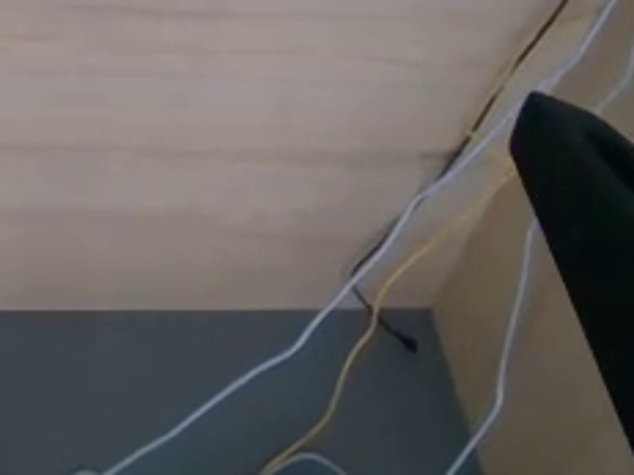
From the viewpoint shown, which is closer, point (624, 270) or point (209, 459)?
point (624, 270)

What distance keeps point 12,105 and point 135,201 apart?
0.218 meters

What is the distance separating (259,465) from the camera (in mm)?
1182

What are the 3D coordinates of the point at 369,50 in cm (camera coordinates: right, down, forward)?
(5.3, -19.8, 98.5)

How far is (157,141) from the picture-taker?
1.018m

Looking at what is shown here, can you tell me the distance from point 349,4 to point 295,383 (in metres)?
0.544

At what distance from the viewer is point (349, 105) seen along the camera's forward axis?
41.14 inches

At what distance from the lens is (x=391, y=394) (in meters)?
1.287

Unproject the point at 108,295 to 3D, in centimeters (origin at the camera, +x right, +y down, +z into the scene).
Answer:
(-28.6, 8.3, 122.3)

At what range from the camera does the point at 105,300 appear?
123.3 centimetres

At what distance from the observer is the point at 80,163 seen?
1.017 meters

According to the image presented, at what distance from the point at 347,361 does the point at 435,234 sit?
21.0 cm

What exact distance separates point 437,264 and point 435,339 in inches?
4.50

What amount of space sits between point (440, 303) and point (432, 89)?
0.401m

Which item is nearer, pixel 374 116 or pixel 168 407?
pixel 374 116

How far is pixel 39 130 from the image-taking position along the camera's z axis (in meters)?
0.960

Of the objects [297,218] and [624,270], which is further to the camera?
[297,218]

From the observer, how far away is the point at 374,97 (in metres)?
1.042

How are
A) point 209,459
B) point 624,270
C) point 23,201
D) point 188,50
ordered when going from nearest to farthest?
1. point 624,270
2. point 188,50
3. point 23,201
4. point 209,459

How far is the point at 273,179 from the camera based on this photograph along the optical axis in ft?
3.651

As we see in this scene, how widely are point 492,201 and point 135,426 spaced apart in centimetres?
53.5

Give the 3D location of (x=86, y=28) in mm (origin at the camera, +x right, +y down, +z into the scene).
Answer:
(-229, -207, 870)

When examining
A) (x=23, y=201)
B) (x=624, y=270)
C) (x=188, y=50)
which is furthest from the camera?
(x=23, y=201)
